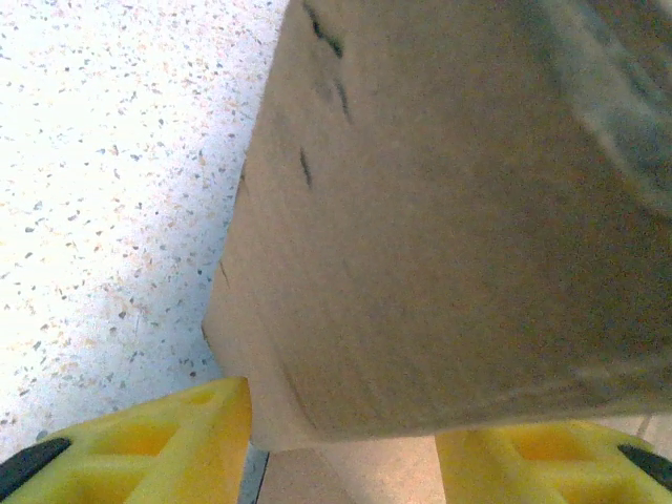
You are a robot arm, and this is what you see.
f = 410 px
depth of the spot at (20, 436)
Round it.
Approx. 14cm
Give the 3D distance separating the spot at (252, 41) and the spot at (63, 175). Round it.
Approx. 14cm
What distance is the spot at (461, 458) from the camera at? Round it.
Approx. 7cm
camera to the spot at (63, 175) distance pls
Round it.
Approx. 18cm
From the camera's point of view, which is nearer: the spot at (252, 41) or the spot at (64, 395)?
The spot at (64, 395)
